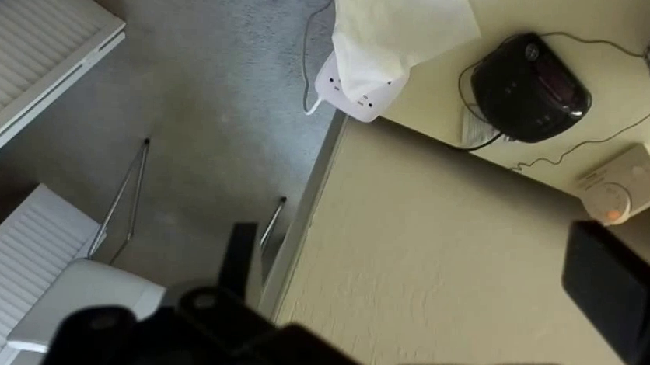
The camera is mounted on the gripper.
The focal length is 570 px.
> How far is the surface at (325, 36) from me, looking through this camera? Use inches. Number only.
60.5
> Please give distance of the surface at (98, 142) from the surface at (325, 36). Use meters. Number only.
0.984
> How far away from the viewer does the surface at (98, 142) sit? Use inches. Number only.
79.7
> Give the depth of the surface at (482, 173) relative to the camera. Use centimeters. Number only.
83.2
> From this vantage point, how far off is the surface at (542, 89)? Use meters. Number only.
0.694
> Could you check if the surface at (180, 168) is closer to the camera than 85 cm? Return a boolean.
False
